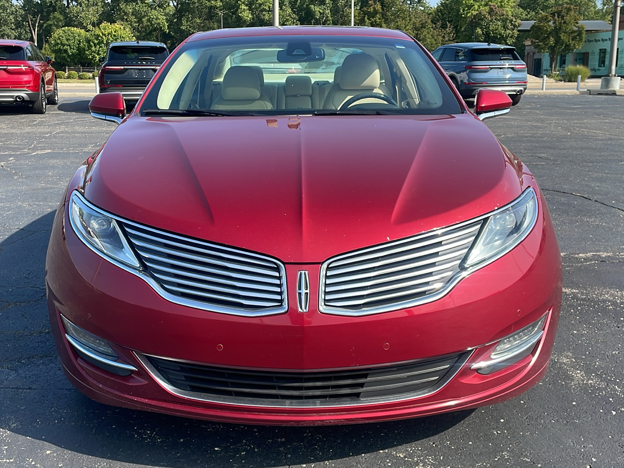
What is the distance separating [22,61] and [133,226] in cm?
1317

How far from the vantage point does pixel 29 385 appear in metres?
2.89

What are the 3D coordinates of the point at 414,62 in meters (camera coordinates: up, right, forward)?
(0.94, 0.56, 3.87)

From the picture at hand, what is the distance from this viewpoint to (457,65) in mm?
18143

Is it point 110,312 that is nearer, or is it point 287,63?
point 110,312

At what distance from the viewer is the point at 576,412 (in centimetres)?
271

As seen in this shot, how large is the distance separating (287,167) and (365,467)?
1.06 meters

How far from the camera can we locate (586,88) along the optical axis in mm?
30388

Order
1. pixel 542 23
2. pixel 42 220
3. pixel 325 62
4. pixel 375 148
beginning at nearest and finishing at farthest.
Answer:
pixel 375 148
pixel 325 62
pixel 42 220
pixel 542 23

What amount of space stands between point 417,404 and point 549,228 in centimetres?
84

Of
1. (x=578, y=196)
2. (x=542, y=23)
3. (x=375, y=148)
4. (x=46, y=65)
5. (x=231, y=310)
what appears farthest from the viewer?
(x=542, y=23)

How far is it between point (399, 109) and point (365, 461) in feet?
5.76

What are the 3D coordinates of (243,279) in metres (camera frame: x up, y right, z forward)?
(-0.14, -0.21, 2.13)

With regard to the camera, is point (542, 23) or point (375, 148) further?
point (542, 23)

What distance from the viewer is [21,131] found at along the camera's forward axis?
11.5 m

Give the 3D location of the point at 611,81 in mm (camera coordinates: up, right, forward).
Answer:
(5539, 10873, 25879)

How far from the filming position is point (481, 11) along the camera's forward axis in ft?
205

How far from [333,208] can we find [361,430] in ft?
2.82

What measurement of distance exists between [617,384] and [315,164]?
1.56 meters

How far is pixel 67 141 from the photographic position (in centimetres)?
1036

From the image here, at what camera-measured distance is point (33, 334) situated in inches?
134

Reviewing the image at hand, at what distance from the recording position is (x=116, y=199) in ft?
7.84

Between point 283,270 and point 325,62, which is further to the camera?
point 325,62
